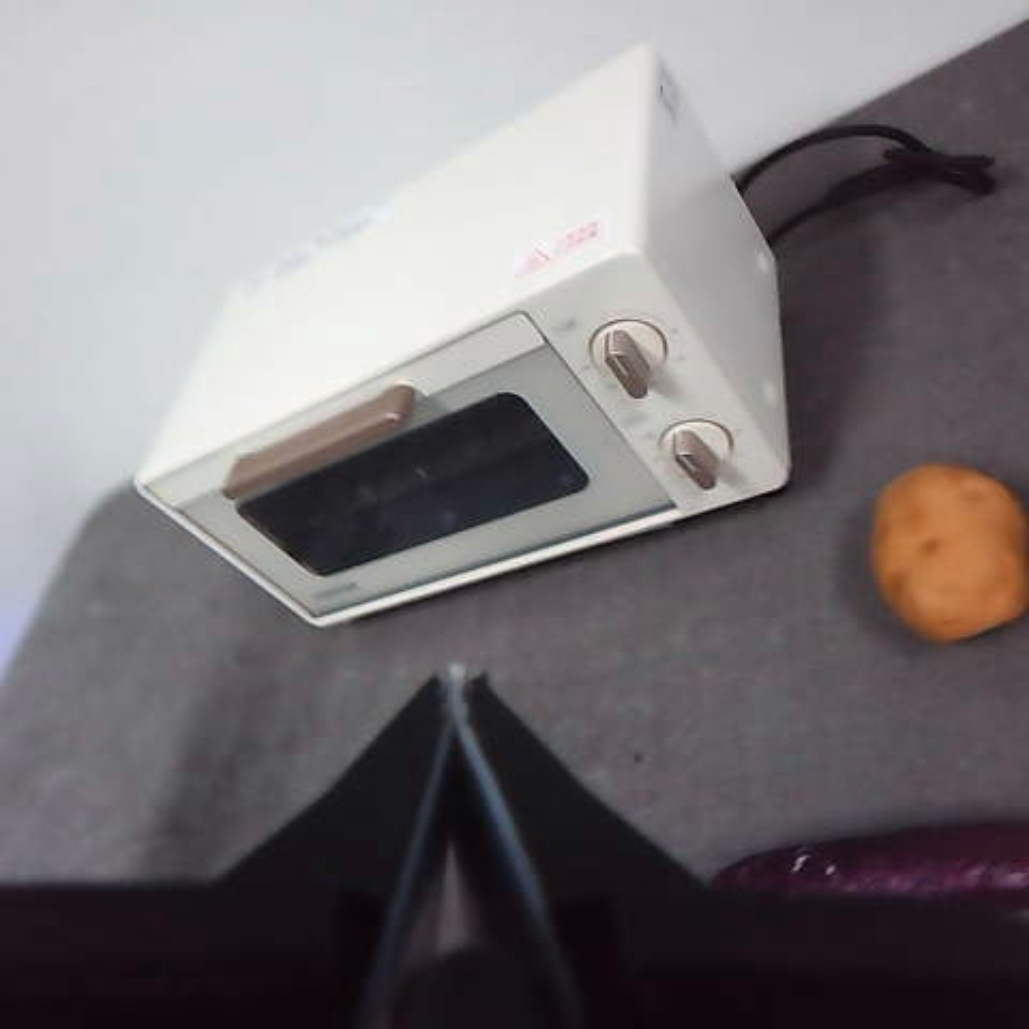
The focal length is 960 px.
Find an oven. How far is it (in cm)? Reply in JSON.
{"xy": [479, 395], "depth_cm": 51.4}
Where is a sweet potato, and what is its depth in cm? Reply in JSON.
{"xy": [952, 556], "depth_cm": 42.1}
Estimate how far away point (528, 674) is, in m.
0.60
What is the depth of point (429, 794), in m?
0.10
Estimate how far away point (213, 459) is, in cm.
58.9
